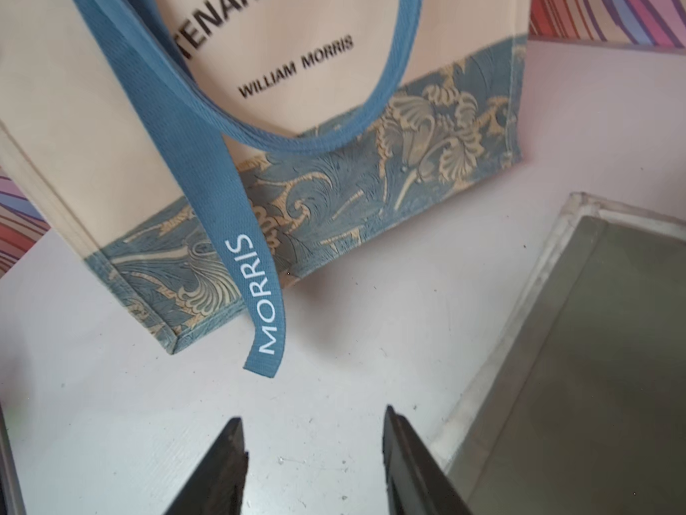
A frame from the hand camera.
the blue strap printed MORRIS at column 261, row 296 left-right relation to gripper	left
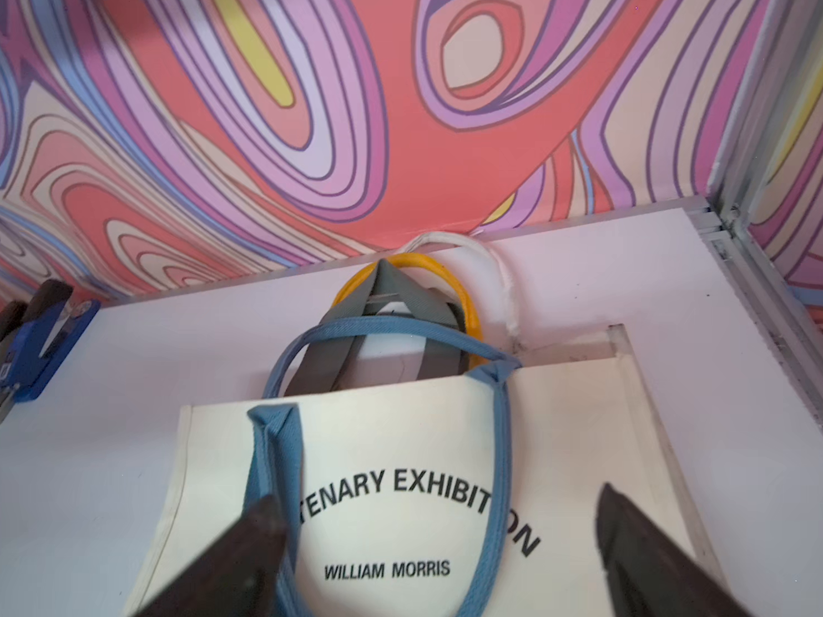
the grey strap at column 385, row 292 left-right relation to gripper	left
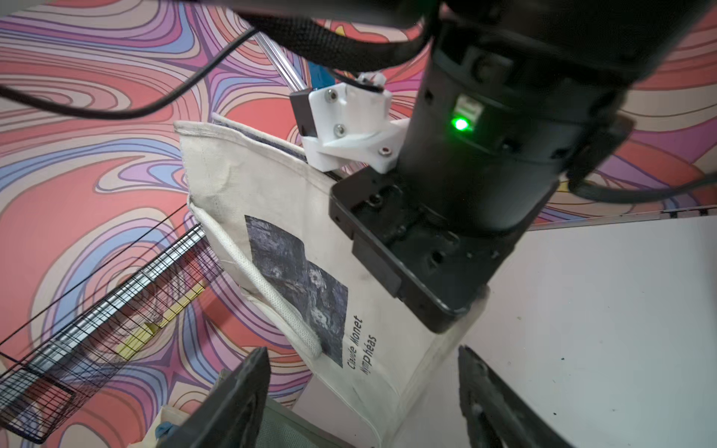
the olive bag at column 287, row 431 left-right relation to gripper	left
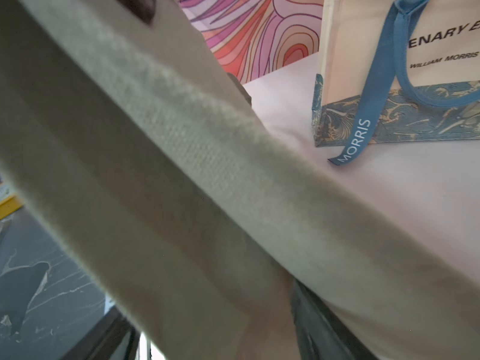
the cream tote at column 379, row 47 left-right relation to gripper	right
